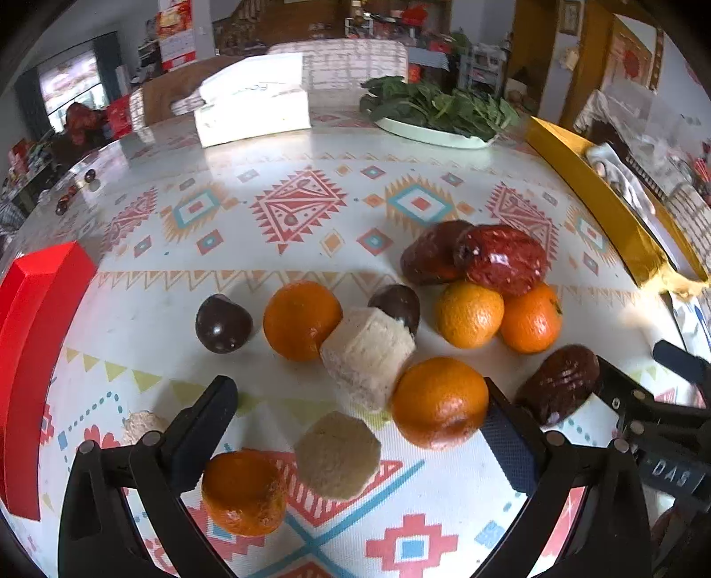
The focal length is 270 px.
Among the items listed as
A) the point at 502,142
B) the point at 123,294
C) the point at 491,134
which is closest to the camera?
the point at 123,294

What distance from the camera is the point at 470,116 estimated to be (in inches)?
8.80

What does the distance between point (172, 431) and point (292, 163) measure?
0.750 feet

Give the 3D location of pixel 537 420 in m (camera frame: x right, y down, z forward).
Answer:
(0.075, 0.049, 0.085)

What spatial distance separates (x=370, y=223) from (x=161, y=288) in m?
0.143

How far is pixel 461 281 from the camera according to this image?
10.8cm

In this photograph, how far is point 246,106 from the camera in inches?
9.22

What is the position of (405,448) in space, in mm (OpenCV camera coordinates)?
(21, 62, 100)

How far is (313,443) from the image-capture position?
0.074 m

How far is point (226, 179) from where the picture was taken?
0.210 meters

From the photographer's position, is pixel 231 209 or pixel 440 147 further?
pixel 440 147

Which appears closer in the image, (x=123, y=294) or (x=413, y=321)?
(x=413, y=321)

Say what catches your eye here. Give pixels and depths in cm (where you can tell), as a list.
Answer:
- orange (438, 403): 8.1 cm
- pale sugarcane chunk (338, 454): 7.1 cm
- patterned tablecloth (311, 204): 18.6 cm
- red box (36, 356)

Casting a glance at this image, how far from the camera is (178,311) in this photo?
0.133 metres

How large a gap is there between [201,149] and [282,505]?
353 mm

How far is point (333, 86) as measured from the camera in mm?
599

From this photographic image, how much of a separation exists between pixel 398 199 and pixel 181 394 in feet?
0.615

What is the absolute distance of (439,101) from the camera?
23.3 centimetres
